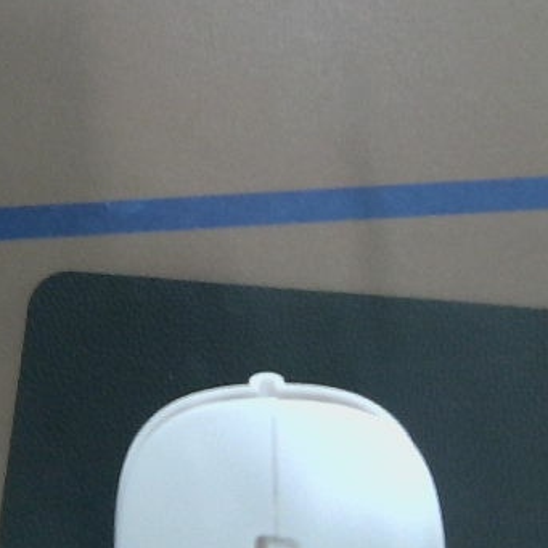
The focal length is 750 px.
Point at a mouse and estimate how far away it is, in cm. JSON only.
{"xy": [275, 497], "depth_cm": 13.6}
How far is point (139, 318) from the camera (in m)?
0.210
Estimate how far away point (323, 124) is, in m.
0.222
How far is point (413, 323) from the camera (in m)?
0.211
